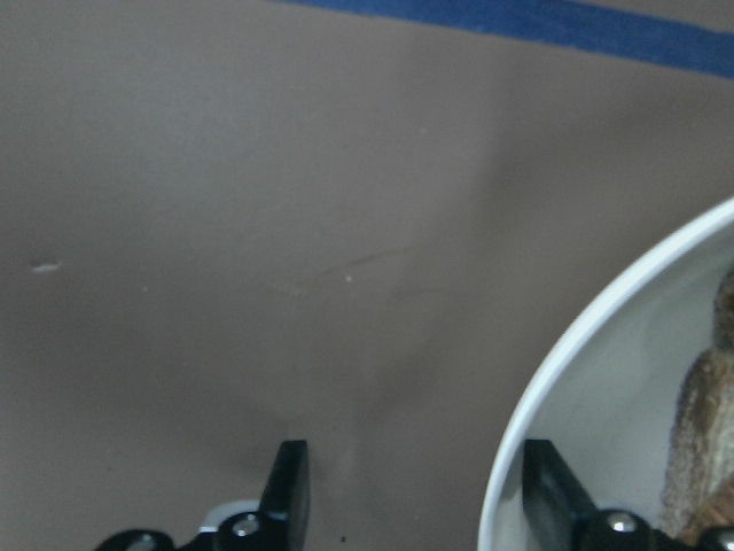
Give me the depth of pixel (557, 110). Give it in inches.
Around 5 in.
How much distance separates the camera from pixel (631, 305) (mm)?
I'd say 142 mm.
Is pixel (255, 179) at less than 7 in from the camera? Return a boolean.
True
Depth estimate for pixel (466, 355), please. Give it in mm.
The camera is 147 mm from pixel (466, 355).
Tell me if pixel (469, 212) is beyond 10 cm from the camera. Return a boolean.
True
